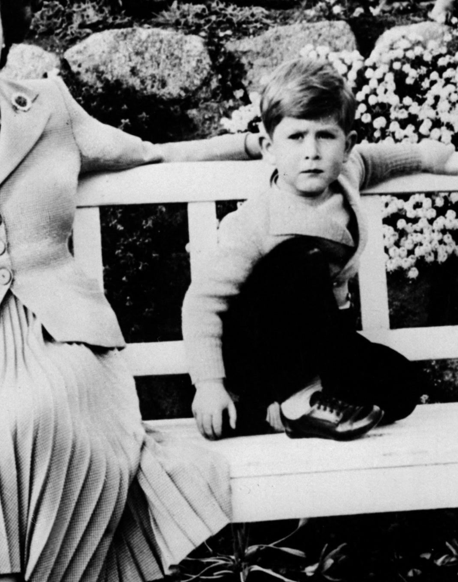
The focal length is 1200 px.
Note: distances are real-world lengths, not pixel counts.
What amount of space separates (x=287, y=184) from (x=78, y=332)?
607 mm

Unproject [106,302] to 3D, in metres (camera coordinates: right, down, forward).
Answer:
(-0.28, 0.03, 2.72)

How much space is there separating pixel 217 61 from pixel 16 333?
57.2 inches

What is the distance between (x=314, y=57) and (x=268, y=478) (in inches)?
60.1

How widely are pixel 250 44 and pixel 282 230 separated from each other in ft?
3.68

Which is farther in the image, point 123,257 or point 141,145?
point 123,257

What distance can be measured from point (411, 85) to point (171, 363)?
1328mm

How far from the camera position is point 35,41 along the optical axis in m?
3.74

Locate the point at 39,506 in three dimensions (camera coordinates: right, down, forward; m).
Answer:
(-0.37, 0.42, 2.39)

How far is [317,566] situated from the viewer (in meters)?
3.38

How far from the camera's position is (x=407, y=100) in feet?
12.1

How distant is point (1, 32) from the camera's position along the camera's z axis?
2653 millimetres

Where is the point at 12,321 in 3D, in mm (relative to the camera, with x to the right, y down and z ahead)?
(-468, 66, 2590)

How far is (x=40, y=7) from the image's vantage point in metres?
3.88

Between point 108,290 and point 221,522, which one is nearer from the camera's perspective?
point 221,522

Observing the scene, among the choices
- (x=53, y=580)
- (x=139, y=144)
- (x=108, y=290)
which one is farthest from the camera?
(x=108, y=290)

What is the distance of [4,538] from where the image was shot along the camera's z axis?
2347mm

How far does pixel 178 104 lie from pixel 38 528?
66.7 inches

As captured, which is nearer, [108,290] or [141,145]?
[141,145]

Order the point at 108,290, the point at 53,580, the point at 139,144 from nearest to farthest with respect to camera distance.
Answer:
the point at 53,580, the point at 139,144, the point at 108,290

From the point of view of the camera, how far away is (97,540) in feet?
8.09

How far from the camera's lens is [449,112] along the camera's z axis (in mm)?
3711

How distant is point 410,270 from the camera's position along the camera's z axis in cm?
366
